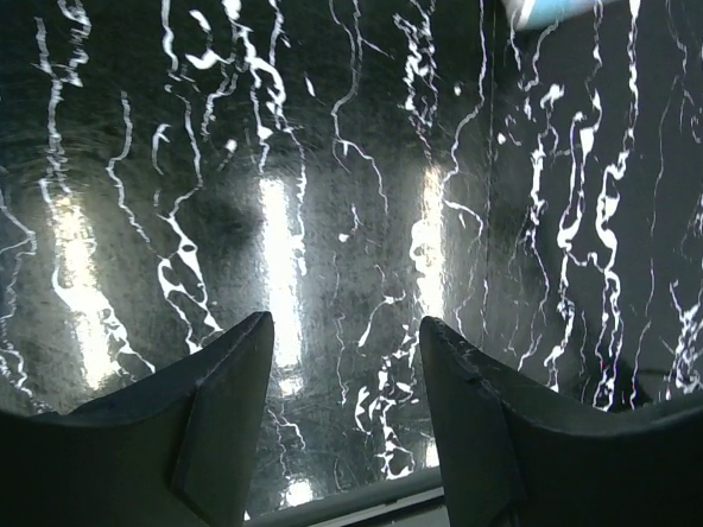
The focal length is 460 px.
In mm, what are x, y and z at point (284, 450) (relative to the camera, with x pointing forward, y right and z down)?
(325, -47, 132)

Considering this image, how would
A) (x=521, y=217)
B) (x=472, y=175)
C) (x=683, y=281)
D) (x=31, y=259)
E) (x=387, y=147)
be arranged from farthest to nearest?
(x=683, y=281), (x=521, y=217), (x=472, y=175), (x=387, y=147), (x=31, y=259)

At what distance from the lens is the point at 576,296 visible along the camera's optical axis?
0.388 m

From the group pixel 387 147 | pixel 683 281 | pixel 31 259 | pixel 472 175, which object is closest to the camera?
pixel 31 259

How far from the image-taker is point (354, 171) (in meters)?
0.300

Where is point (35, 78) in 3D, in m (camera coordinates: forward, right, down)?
(0.234, -0.161, -0.094)

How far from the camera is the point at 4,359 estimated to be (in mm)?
255

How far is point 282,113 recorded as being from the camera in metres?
0.278

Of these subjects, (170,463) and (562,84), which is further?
(562,84)

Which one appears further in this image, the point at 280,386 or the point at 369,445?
the point at 369,445

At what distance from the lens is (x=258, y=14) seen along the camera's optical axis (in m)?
0.262

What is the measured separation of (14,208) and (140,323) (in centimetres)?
8.9

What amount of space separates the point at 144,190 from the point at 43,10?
0.320 ft

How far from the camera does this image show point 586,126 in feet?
1.165

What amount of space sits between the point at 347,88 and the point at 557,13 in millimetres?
166

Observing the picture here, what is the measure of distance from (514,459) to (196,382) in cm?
5.7

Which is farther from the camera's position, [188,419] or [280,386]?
[280,386]

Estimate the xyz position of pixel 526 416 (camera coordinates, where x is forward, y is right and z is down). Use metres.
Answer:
(0.069, 0.026, 0.023)

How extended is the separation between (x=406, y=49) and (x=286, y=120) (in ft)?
0.300

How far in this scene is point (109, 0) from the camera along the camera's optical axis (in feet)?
0.779

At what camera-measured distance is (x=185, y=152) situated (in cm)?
26.4

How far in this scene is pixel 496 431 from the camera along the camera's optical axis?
7.4 centimetres

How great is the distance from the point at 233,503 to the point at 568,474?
0.268ft
